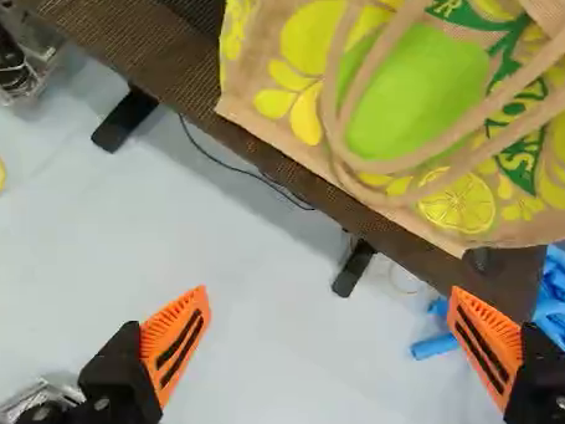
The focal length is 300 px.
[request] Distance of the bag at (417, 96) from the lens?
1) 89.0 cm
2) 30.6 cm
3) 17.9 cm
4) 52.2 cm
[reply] 2
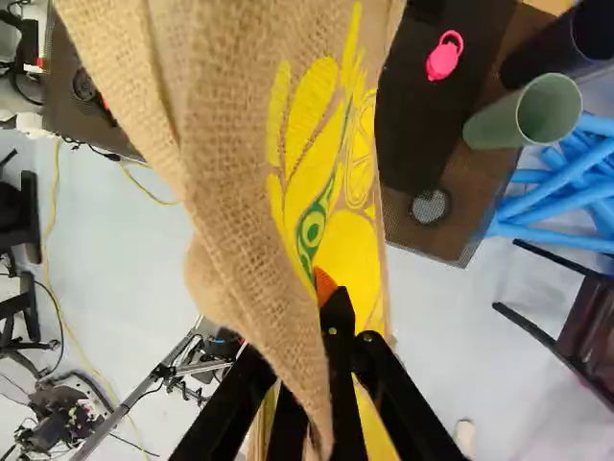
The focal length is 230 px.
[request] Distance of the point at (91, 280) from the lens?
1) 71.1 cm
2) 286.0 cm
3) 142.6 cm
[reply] 3
